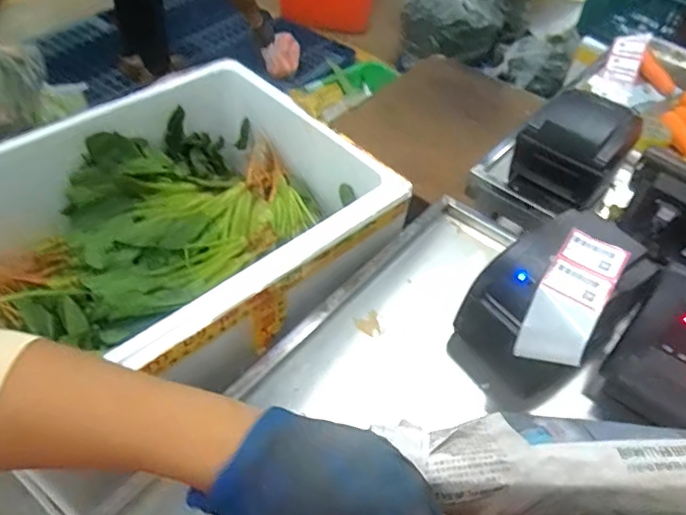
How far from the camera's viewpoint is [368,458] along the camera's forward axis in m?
0.265

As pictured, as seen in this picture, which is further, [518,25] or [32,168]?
[518,25]

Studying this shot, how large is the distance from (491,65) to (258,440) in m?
2.524

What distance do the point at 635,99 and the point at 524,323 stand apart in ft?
2.686

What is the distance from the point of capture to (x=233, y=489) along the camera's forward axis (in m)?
0.267

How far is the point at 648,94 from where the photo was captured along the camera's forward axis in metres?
1.244

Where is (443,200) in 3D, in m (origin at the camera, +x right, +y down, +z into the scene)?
(0.170, -0.096, 0.948)

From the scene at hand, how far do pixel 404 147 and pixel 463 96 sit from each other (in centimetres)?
34.3

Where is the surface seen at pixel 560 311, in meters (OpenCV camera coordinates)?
(0.249, 0.062, 0.643)

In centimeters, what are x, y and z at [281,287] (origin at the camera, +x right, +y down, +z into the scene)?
(-7.9, 3.8, 72.4)

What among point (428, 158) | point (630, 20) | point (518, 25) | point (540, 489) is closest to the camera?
point (540, 489)

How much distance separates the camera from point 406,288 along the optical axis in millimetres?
852

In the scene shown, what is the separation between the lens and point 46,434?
0.909 ft

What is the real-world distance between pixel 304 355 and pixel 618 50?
107.9 centimetres

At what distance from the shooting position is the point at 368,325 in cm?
78.4

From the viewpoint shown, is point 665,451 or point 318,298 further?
point 318,298

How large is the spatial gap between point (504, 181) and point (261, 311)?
546mm

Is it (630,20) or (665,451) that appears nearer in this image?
(665,451)

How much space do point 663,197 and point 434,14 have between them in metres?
1.808

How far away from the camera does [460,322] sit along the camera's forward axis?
0.741 metres

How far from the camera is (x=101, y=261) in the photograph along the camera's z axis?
0.836 meters

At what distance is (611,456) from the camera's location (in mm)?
338

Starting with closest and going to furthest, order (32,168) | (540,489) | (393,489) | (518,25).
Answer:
(393,489) < (540,489) < (32,168) < (518,25)
